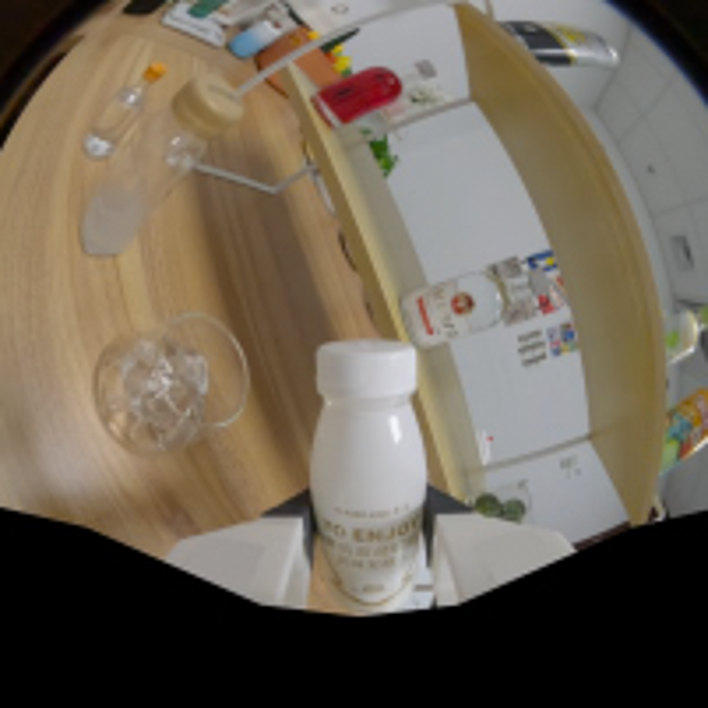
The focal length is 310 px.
When the point at [209, 452] and the point at [385, 213] are compared by camera distance, the farther is the point at [385, 213].
Of the point at [519, 325] and the point at [449, 466], the shallower in depth is the point at [449, 466].
The point at [466, 382] is at a depth of 1984 millimeters.
The camera depth at the point at [149, 318] is 195 millimeters.
The distance separating the point at [149, 318] and the point at [466, 382] is roughly 2022 millimeters.
